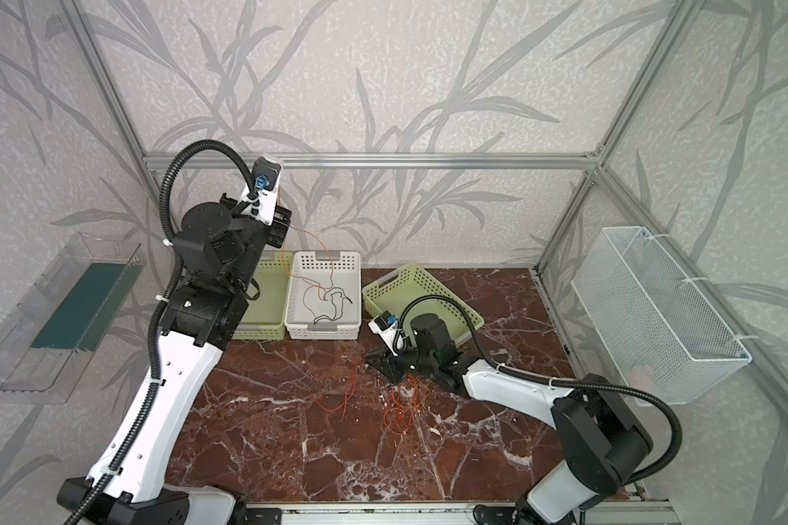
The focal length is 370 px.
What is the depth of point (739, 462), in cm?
64.7
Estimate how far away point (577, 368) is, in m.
1.040
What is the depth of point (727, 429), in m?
0.667
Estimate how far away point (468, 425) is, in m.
0.898
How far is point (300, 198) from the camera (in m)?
1.081
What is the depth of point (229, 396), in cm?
94.2
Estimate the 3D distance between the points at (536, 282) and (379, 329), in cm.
71.9
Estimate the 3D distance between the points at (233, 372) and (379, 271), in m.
0.569
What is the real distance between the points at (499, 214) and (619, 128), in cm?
34.7
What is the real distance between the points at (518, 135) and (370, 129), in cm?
38.1
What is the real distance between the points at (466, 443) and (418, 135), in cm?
77.1
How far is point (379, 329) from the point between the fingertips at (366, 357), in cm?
11.5
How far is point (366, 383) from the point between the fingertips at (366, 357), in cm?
12.5
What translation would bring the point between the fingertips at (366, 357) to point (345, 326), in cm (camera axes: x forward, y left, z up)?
12.2, 5.1, 6.4
